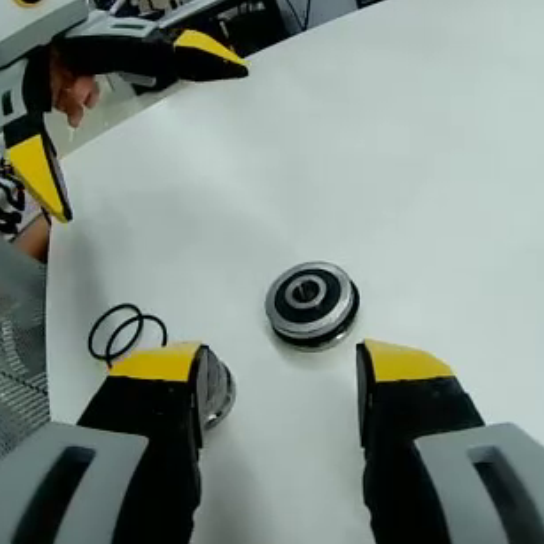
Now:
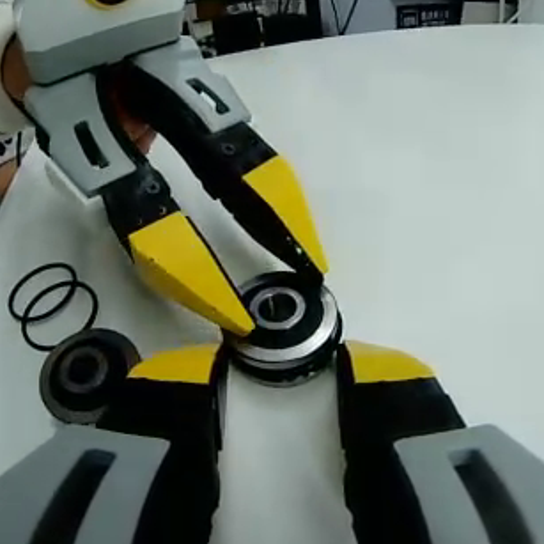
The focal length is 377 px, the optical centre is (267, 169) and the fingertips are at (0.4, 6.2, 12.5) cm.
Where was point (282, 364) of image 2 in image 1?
[314, 332]
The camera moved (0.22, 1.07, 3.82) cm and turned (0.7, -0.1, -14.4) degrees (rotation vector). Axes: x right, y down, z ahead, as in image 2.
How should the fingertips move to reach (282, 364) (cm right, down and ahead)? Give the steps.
Same point in image 1: (314, 332)
Lens distortion: too large to triangulate
Depth by eye ≈ 10.8 cm
Right of the camera ≈ 0.5 cm
Down from the camera ≈ 6.2 cm
From the fingertips = (right, down, depth) − fingertips = (0.5, 6.2, 10.8) − (0.4, 6.2, 12.5) = (0.1, 0.0, -1.7) cm
Between the fingers? yes
